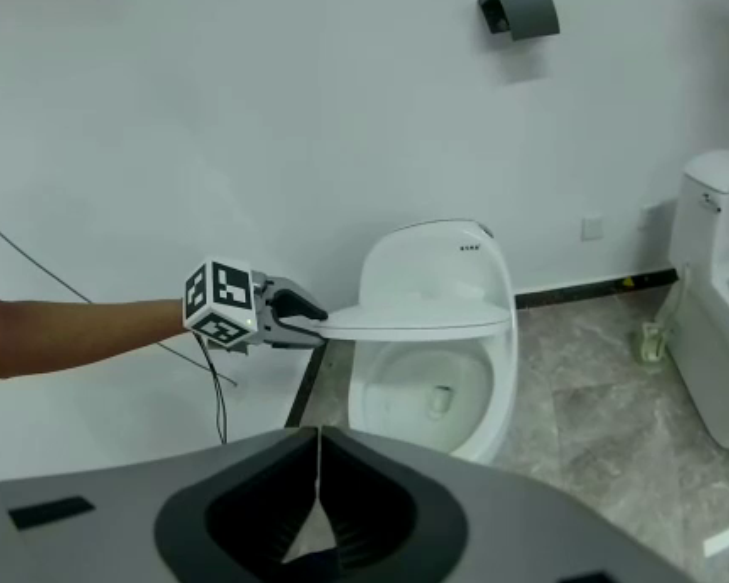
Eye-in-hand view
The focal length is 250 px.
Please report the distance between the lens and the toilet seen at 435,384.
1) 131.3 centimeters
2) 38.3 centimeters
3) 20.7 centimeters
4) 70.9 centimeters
4) 70.9 centimeters
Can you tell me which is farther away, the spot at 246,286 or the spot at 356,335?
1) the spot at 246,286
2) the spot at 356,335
2) the spot at 356,335
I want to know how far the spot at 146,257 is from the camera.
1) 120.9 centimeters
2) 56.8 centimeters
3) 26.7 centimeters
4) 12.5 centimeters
2) 56.8 centimeters
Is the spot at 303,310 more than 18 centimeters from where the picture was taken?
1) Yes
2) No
1) Yes
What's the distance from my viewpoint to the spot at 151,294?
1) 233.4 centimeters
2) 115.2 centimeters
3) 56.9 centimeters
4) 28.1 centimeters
3) 56.9 centimeters
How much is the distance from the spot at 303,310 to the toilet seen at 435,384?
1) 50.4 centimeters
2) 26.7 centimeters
1) 50.4 centimeters
